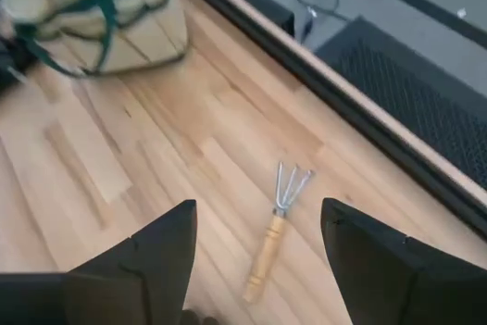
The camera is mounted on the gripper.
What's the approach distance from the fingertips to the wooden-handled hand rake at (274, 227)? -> 17.2 cm.
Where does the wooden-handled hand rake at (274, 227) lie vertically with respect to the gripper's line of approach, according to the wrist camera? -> Nudge it 12.0 cm down.
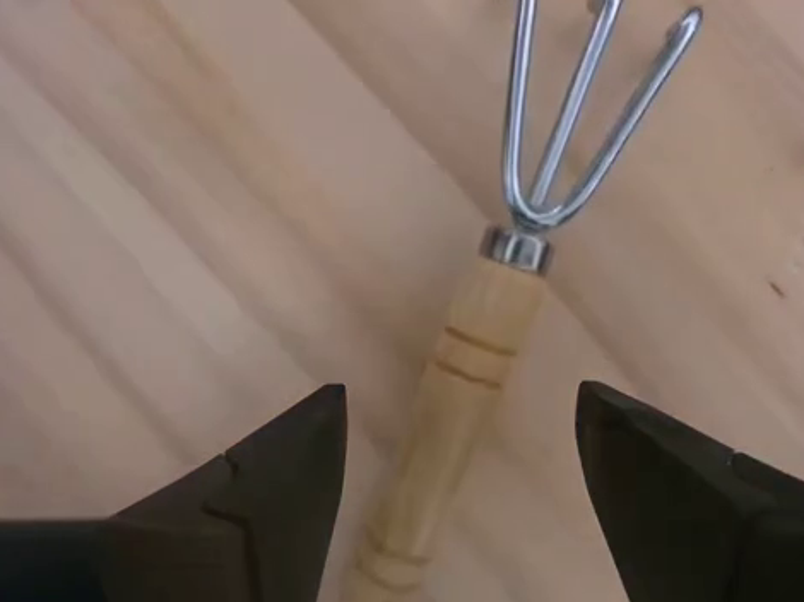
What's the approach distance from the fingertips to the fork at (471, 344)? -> 0.7 cm.
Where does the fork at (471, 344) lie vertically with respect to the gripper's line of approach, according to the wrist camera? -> Nudge it 1.0 cm up.
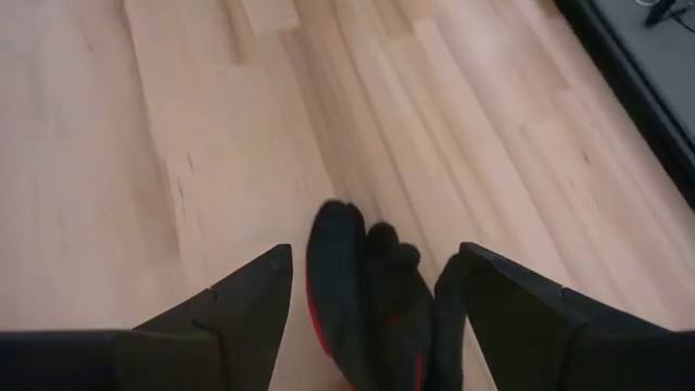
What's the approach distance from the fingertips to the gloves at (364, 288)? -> 6.8 cm.
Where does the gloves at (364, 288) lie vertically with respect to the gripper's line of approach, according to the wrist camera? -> Nudge it 6.0 cm down.
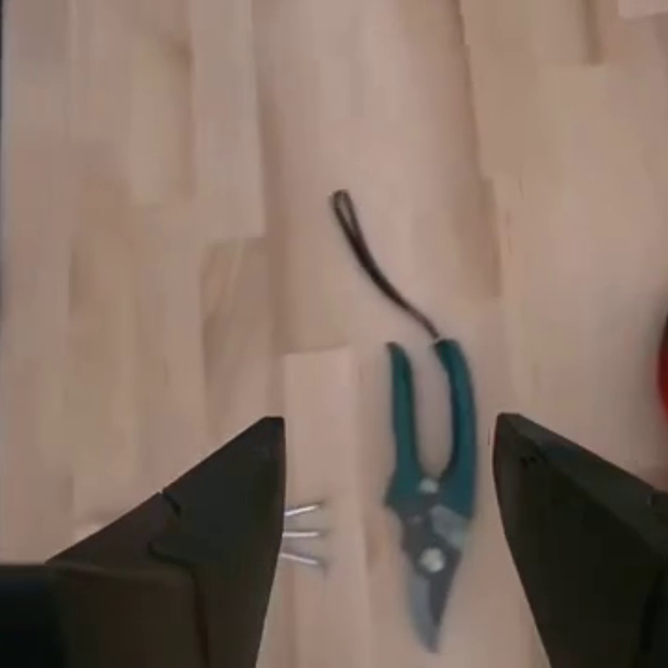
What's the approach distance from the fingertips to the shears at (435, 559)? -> 16.3 cm.
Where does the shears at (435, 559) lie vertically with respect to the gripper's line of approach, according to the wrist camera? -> Nudge it 16.9 cm down.
